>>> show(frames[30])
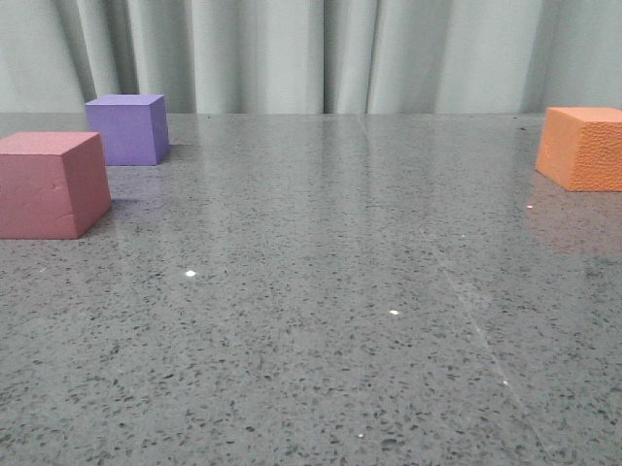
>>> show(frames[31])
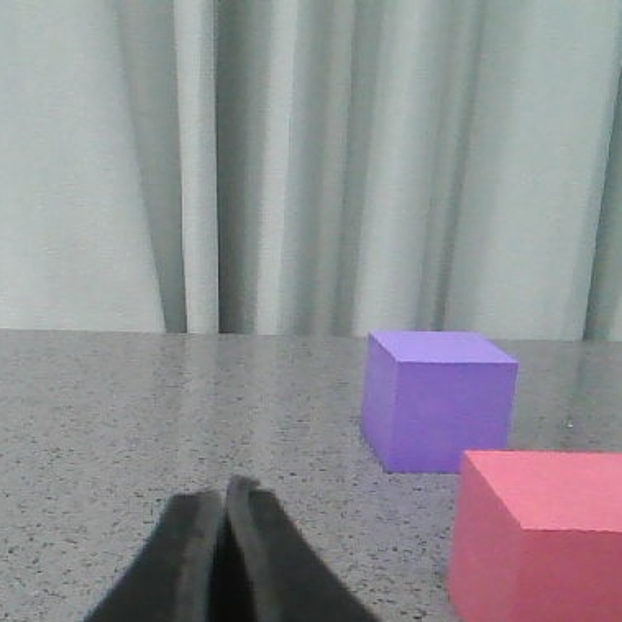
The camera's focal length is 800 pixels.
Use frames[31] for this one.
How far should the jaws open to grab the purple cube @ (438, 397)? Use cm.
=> 8.1 cm
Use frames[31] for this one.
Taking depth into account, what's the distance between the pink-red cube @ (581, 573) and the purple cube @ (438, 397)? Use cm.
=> 16.6 cm
